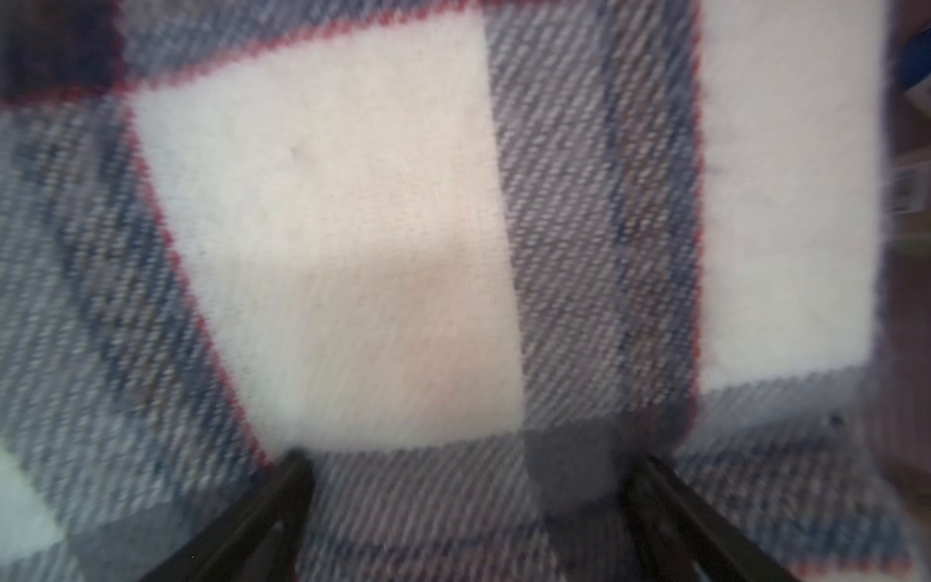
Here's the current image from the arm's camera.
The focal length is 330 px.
From the end effector fingertips to the scarf at (327, 227) it is 74 millimeters.
